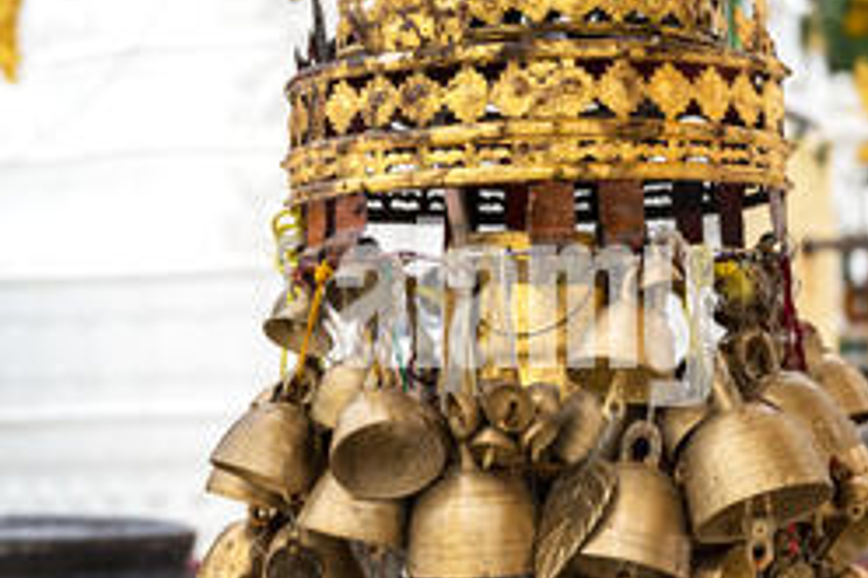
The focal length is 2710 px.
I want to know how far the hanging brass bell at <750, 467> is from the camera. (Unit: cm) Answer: Close to 137.0 centimetres.
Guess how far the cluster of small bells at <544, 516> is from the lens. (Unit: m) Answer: 1.400 metres from the camera.
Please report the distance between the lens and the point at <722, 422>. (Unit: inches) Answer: Depth: 54.8 inches.
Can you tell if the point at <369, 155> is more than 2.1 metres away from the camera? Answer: nope
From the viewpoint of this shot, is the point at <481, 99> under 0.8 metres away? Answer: nope
